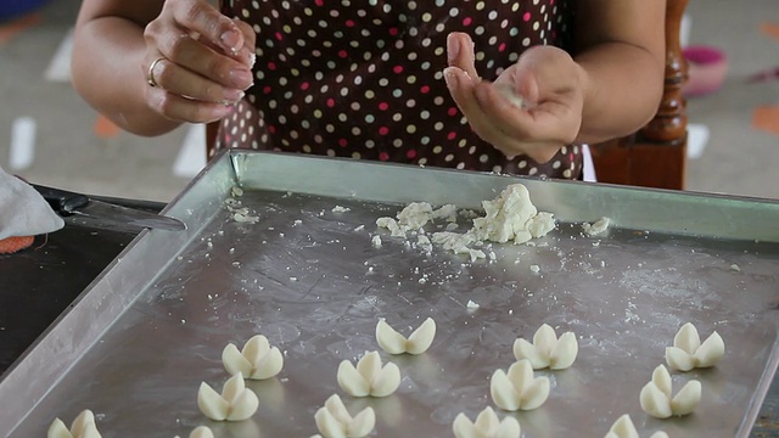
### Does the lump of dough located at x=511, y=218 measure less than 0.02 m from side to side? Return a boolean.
False

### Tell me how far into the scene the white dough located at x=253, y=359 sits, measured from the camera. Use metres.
1.152 m.

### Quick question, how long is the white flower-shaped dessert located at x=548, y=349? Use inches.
1.6 in.

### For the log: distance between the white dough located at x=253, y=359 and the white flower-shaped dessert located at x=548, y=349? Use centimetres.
18.7 cm.

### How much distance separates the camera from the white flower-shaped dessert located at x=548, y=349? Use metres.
1.152 m.

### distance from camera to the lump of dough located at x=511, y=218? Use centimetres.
129.2 cm.

